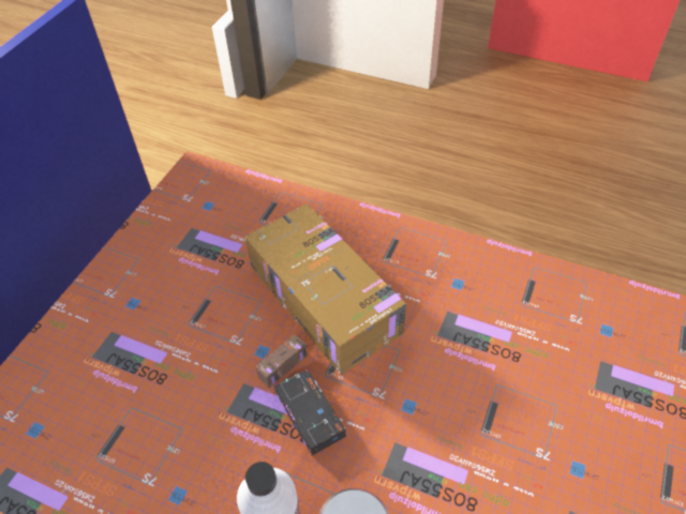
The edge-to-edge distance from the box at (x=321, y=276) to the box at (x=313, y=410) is 3.7 cm.
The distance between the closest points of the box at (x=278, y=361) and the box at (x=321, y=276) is 1.9 cm.
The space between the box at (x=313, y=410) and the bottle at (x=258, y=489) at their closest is 6.9 cm.
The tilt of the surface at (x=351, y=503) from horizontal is 0°.
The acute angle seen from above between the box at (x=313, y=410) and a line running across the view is 60°.
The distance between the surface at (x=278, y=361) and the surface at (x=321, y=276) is 13.1 cm.
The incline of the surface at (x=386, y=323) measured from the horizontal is 89°.
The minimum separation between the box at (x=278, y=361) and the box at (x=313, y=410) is 1.3 cm.
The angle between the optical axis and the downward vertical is 40°.
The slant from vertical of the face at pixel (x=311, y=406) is 90°.
